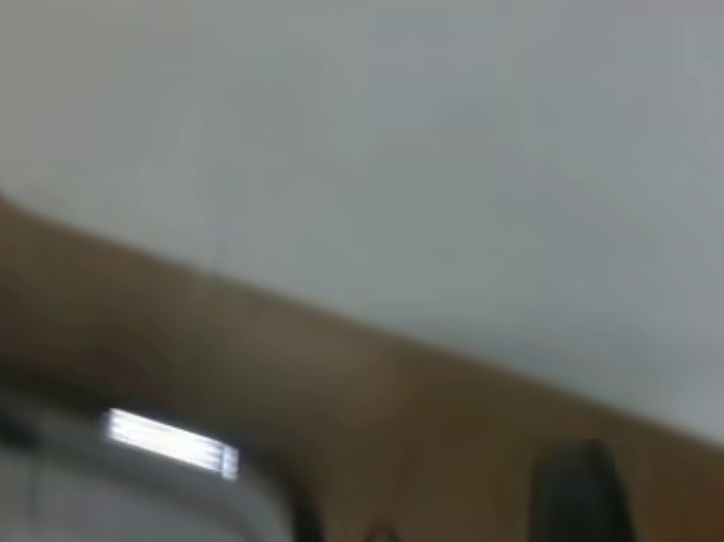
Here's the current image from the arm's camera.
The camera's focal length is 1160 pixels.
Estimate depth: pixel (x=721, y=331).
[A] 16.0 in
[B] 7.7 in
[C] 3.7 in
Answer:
A
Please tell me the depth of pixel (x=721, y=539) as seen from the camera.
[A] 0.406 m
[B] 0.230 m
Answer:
A
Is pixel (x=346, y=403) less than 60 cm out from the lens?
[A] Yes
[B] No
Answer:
A
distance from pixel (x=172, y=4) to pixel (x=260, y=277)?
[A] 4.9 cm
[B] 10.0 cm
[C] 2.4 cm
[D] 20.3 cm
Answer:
B
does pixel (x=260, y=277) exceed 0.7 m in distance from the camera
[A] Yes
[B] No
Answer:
B
